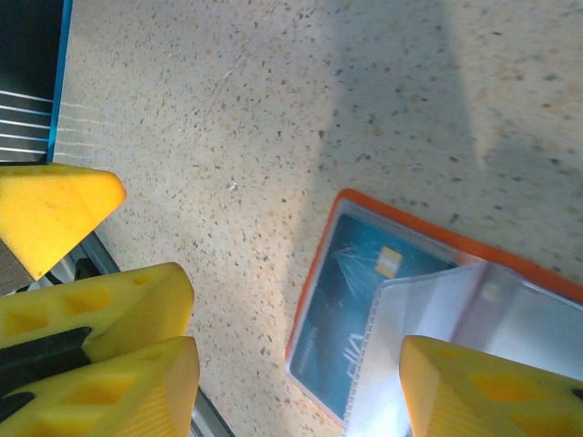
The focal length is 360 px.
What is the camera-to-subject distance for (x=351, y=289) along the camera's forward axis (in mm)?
154

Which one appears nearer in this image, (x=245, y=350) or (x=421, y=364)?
(x=421, y=364)

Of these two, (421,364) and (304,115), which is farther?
(304,115)

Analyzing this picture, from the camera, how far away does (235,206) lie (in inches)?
8.51

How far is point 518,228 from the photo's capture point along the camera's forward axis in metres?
0.120

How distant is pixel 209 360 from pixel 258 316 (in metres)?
0.063

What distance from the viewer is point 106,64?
1.087 ft

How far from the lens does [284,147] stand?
0.616 ft

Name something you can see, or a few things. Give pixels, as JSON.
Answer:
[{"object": "loose clear sleeve", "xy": [437, 309]}]

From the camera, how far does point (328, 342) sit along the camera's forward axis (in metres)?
0.162

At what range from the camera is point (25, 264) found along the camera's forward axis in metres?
0.169

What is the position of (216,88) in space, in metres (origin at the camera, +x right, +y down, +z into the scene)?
(-0.048, -0.084, 0.224)

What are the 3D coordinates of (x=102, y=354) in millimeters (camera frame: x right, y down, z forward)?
(-41, 29, 76)

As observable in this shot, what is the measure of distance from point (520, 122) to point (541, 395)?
0.298 ft

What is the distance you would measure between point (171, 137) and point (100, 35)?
0.553 ft

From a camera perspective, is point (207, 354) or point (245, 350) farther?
point (207, 354)

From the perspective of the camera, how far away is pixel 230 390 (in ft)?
0.741

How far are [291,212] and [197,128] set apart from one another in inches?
3.97
